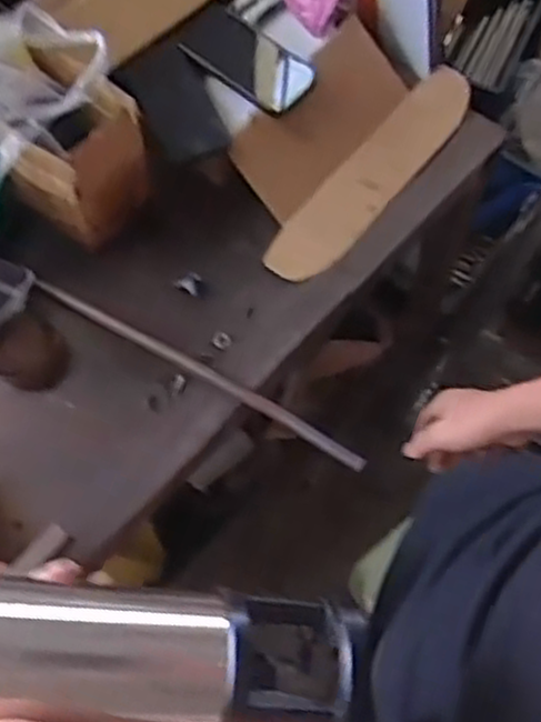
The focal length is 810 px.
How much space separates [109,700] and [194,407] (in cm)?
58.2

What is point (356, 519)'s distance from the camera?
1584mm

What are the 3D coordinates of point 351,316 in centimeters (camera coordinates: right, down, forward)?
(14.1, -7.6, 144.9)

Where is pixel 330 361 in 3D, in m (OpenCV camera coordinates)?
(0.105, 0.004, 1.445)

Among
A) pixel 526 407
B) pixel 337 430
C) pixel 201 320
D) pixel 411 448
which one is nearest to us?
pixel 526 407

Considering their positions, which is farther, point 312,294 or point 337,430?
point 337,430

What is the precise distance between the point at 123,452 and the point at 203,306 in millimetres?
196

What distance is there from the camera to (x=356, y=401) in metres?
1.514

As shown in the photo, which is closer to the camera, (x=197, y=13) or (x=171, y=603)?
(x=171, y=603)

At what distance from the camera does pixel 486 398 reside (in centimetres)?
74.1

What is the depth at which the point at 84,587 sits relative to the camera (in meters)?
0.326

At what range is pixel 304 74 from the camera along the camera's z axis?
3.284ft

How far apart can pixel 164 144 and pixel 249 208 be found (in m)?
0.120

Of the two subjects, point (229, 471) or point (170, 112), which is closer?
point (170, 112)

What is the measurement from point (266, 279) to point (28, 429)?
31.9 cm

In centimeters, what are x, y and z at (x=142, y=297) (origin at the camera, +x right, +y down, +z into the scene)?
(-15.0, -7.3, 95.5)

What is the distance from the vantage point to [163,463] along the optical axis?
2.810ft

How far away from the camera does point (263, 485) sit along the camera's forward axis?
153.9 cm

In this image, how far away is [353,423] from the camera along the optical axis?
154.4 centimetres

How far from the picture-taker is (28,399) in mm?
846

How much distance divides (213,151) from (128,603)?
71.4 cm

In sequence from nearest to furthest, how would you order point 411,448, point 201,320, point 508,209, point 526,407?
1. point 526,407
2. point 411,448
3. point 201,320
4. point 508,209

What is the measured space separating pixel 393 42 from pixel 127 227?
1.439 feet
